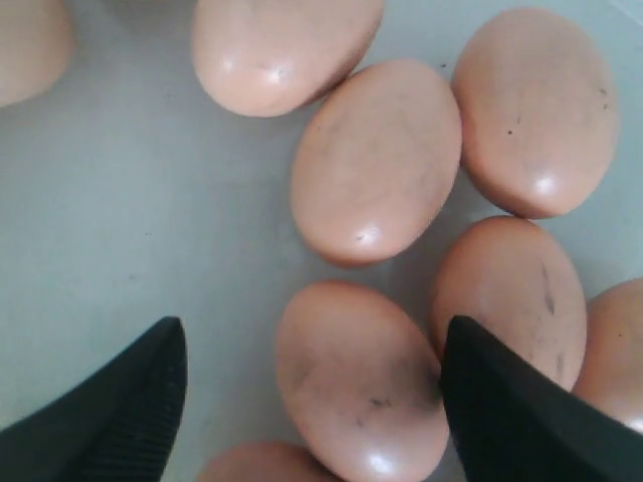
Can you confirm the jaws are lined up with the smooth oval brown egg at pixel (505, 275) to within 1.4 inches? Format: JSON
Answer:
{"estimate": false}
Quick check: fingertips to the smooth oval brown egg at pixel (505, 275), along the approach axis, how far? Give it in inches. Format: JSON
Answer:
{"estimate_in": 0.5}
